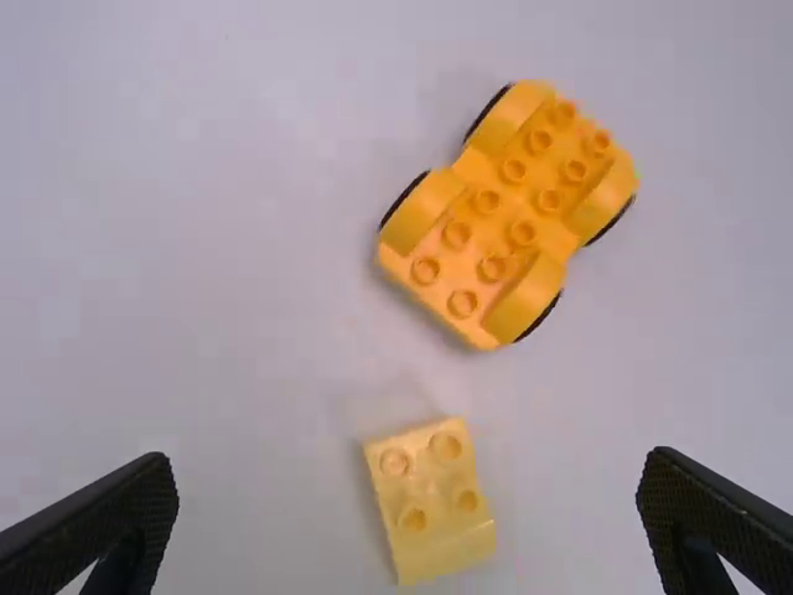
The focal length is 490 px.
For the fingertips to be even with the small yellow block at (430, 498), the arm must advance 0.035 metres.
